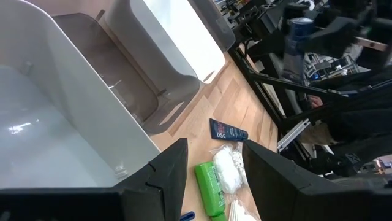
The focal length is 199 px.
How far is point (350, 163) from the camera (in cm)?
72.4
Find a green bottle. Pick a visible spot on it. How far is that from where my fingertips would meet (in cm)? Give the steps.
Where the fingertips would meet: pixel (216, 147), depth ≈ 11.0 cm
Green bottle: pixel (208, 184), depth ≈ 31.0 cm
Forward = object depth - fingertip depth = 31.0 - 11.0 = 20.0 cm
Right of the fingertips ≈ 0.8 cm
Down from the fingertips ≈ 9.2 cm
Distance = √(forward² + right² + down²) = √(20.0² + 0.8² + 9.2²) = 22.0 cm
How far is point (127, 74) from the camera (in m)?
0.301
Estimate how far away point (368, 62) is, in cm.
28.6
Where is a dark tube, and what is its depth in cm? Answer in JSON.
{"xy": [228, 131], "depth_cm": 43.5}
